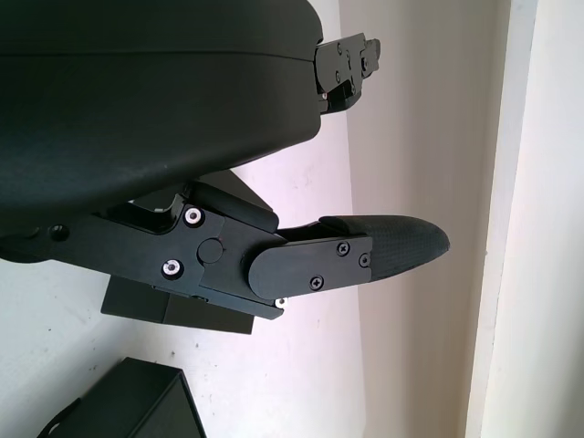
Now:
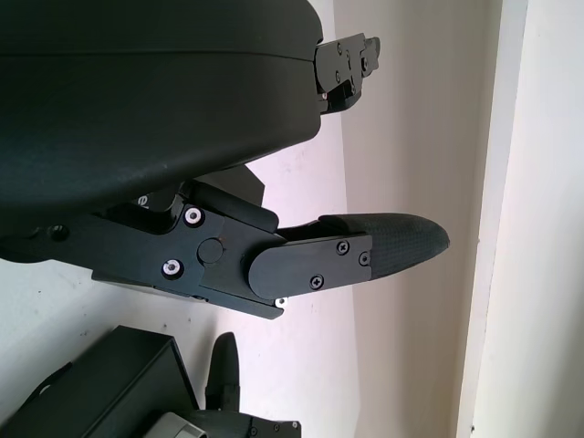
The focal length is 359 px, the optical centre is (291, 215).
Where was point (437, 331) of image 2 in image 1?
[444, 343]
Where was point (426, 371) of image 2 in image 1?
[433, 382]
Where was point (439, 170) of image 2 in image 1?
[445, 182]
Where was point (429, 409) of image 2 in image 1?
[436, 420]
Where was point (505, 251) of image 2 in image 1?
[513, 263]
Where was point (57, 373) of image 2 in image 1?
[67, 410]
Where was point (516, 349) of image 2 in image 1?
[525, 361]
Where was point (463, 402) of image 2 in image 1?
[471, 414]
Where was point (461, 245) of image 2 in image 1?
[468, 257]
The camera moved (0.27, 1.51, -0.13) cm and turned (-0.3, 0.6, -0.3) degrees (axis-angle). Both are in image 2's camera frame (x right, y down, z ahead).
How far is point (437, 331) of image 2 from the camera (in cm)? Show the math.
Match in image 1: (444, 343)
Lens distortion: small
Without the rotation = (444, 343) rotated by (0.3, -0.6, 0.3) degrees = (439, 341)
Parallax in y = 341 - 331 = 10 px
Pixels from centre = 341 - 215 = 126 px
Depth = (focal length × move down - pixels from centre × move ahead) / parallax = (359 × 1.51 - 126 × (-0.13)) / 10 = (542.09 - (-16.38)) / 10 = 558.47 / 10 = 55.8 cm
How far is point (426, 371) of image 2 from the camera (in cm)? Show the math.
Match in image 1: (433, 382)
Lens distortion: small
Without the rotation = (433, 382) rotated by (0.3, -0.6, 0.3) degrees = (427, 380)
Parallax in y = 380 - 371 = 9 px, too small to triangulate
Depth by eye ≈ 59.9 cm
